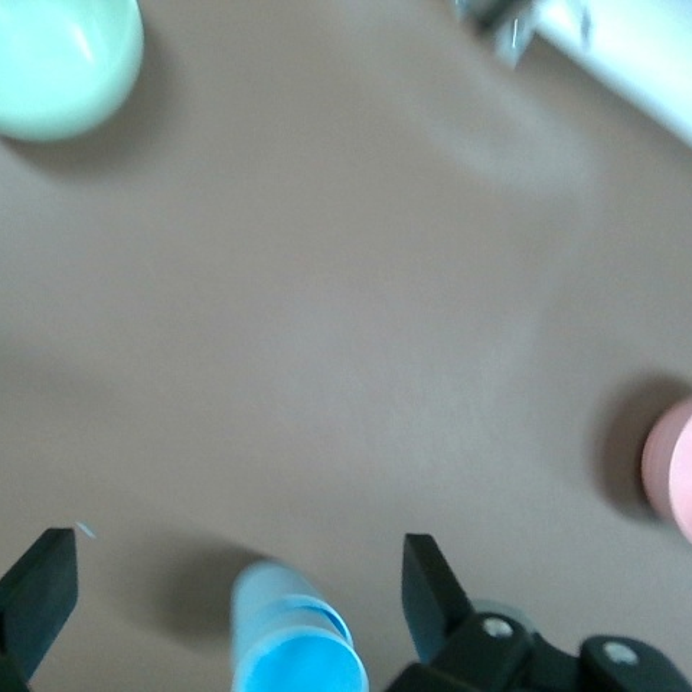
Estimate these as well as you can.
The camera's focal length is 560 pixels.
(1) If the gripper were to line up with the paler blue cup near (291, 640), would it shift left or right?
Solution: Right.
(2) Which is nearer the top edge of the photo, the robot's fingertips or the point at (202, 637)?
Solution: The robot's fingertips.
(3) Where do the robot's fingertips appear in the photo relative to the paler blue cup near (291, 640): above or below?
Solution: Above.
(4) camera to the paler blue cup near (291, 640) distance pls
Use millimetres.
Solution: About 294 millimeters.
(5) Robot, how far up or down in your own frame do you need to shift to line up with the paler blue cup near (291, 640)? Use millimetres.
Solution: 101 millimeters down.
